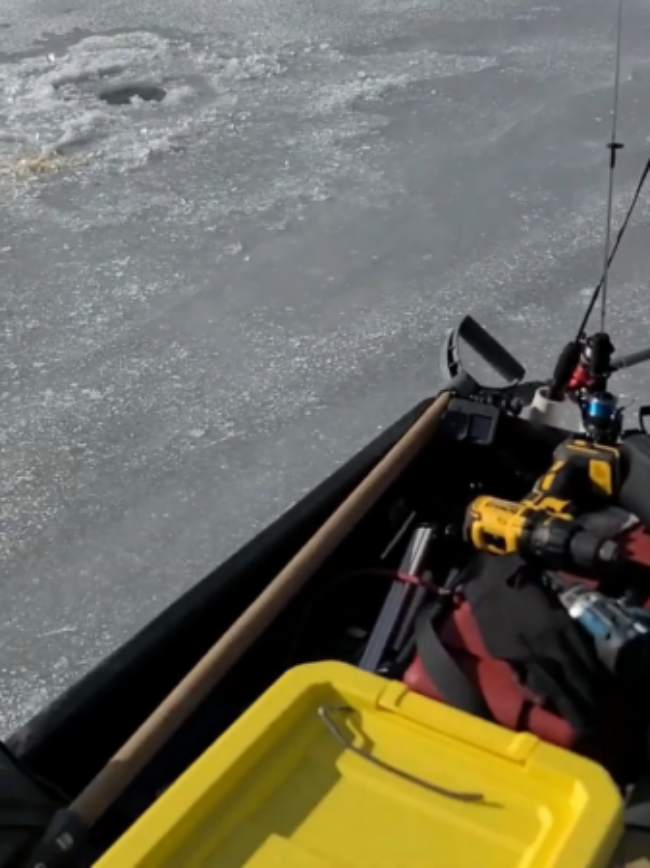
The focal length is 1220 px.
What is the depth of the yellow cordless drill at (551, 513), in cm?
151.7
